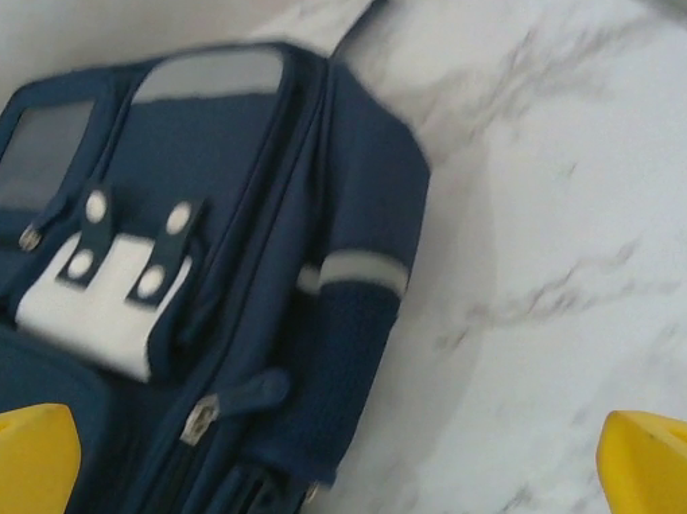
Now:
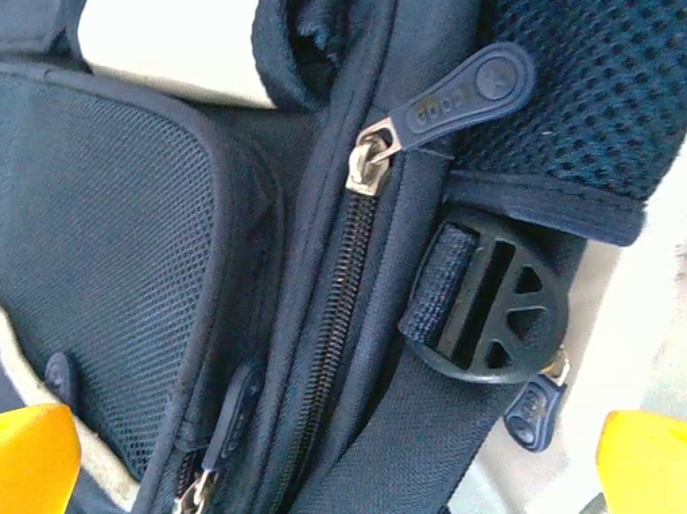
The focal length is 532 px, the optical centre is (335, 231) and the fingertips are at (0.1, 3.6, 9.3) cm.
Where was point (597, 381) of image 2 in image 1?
out of view
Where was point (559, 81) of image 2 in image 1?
[303, 393]
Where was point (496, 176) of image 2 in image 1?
[264, 442]
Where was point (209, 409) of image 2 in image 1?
out of view
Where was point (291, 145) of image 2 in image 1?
[153, 407]
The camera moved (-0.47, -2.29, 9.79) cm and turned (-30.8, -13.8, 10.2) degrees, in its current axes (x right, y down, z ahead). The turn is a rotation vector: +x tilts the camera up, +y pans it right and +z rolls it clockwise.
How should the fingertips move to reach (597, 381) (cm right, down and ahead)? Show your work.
Match in image 1: out of view, so can't triangulate
Estimated depth: about 13.6 cm
Right of the camera = (x - centre x) * depth / focal length = (597 - 335) * 13.6 / 532 = 6.7 cm
Down from the camera = (y - centre y) * depth / focal length = (381 - 231) * 13.6 / 532 = 3.8 cm
From the fingertips = (right, down, depth) - fingertips = (6.7, 3.8, 13.6) - (0.1, 3.6, 9.3) = (6.6, 0.2, 4.3) cm
Would the fingertips close on that exact spot? no
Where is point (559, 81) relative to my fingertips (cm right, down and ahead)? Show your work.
Match in image 1: (303, 393)
Lens distortion: small
Corrected for the turn = (303, 393) rotated by (30.8, 13.8, -10.2) degrees = (438, 91)
Parallax in x = 438 - 559 = -121 px
Pixels from centre = 438 - 335 = 103 px
Depth = (focal length * move right - pixels from centre * move ahead) / parallax = (532 * (-0.47) - 103 * 9.79) / (-121) = (-250.04 - 1008.37) / (-121) = -1258.41 / (-121) = 10.4 cm
Right of the camera = (x - centre x) * depth / focal length = (559 - 335) * 10.4 / 532 = 4.4 cm
Down from the camera = (y - centre y) * depth / focal length = (81 - 231) * 10.4 / 532 = -2.9 cm
From the fingertips = (right, down, depth) - fingertips = (4.4, -2.9, 10.4) - (0.1, 3.6, 9.3) = (4.3, -6.5, 1.1) cm
Would the fingertips close on that exact spot? no
